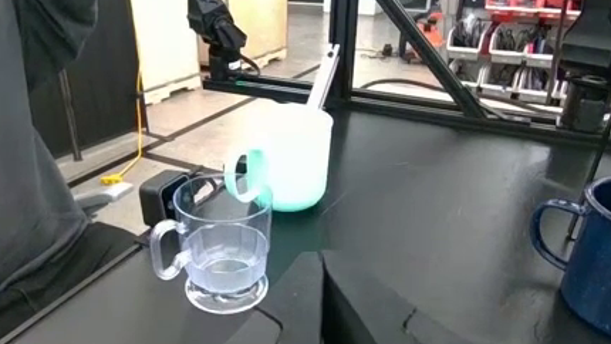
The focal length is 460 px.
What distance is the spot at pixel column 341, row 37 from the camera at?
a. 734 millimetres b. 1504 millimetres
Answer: a
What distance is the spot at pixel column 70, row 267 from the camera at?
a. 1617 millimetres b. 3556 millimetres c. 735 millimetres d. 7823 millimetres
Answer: c
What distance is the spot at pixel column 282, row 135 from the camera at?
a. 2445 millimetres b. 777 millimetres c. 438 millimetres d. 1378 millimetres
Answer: c
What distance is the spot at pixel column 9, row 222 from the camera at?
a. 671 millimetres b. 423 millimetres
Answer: a
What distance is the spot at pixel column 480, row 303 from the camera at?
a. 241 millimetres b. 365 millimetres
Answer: b
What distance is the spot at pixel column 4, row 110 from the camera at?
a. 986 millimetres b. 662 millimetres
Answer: b
